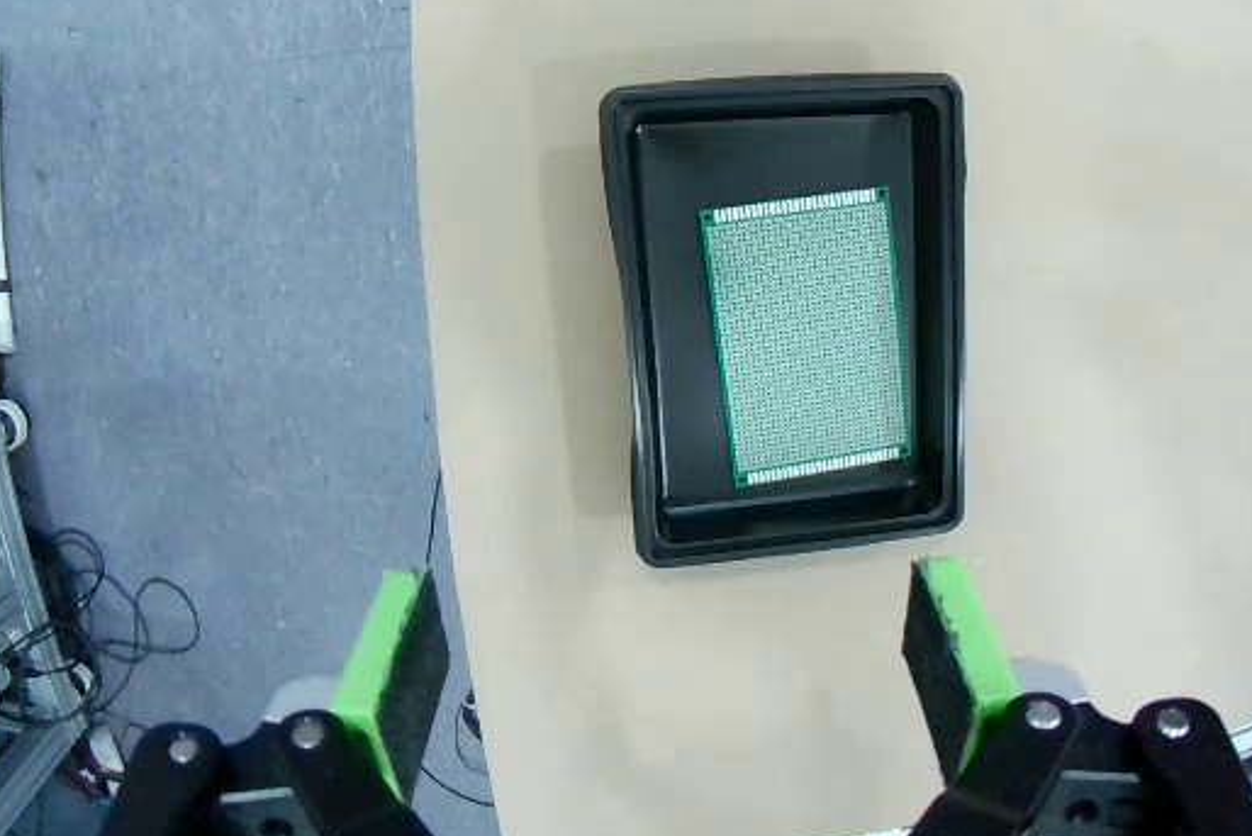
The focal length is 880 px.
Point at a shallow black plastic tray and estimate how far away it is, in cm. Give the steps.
Pixel: (692, 147)
Edges: (778, 79), (806, 548)
Size in the image = √((806 - 778)² + (548 - 79)²) = 470 px
Physical size ≈ 18.8 cm
Depth = focal length · physical size / size in the image = 880 · 18.8 / 470 = 35.2 cm
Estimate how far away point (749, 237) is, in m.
0.351
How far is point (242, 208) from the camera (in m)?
1.157
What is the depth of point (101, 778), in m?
1.279
